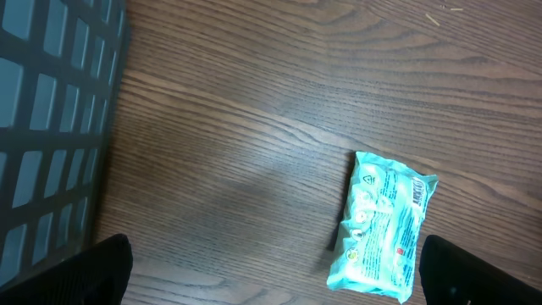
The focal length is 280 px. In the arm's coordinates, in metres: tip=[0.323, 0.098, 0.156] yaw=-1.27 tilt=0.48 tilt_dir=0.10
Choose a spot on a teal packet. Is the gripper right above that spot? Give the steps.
Teal packet: pixel (392, 191)
Where the gripper would land: (252, 190)
Offset right in the image ≈ 0.126 m
Offset up in the image ≈ 0.003 m
Image right, in the arm's axes = (cos(yaw), sin(yaw)) = (cos(-1.27), sin(-1.27)) = (0.296, -0.955)
Image up, in the arm's axes = (-sin(yaw), cos(yaw)) = (0.955, 0.296)
Move = offset right · image right + offset up · image up = 0.126 · (0.296, -0.955) + 0.003 · (0.955, 0.296) = (0.040, -0.119) m
New position = tip + move = (0.323, 0.098) + (0.040, -0.119) = (0.363, -0.021) m
Distance to move = √(0.040² + (-0.119)²) = 0.126 m
Lined up (within 0.02 m)? 0.126 ≥ 0.02, so no
